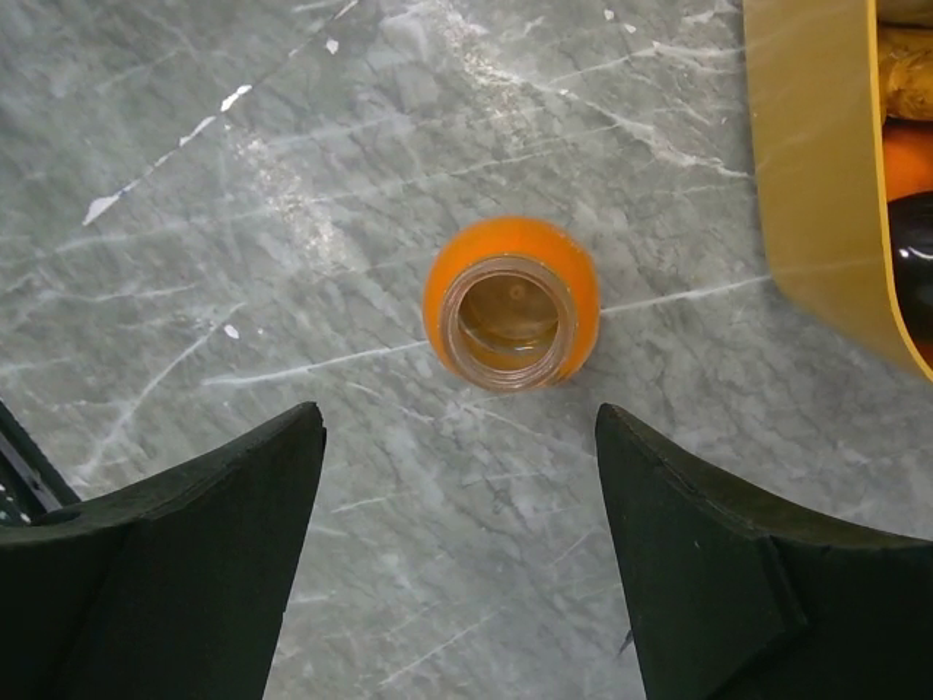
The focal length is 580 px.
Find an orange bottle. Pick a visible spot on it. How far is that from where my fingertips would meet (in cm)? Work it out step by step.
Where the fingertips would meet: at (456, 418), depth ≈ 14.9 cm
Orange bottle: at (510, 306), depth ≈ 17.3 cm
Forward = object depth − fingertip depth = 17.3 − 14.9 = 2.4 cm
Right of the fingertips ≈ 1.5 cm
Down from the fingertips ≈ -3.0 cm
Straight-line distance = √(forward² + right² + down²) = √(2.4² + 1.5² + (-3.0)²) = 4.1 cm
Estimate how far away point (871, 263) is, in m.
0.148
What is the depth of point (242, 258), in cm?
27.8
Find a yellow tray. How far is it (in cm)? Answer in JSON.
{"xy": [811, 47], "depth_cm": 16.4}
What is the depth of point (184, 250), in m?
0.280
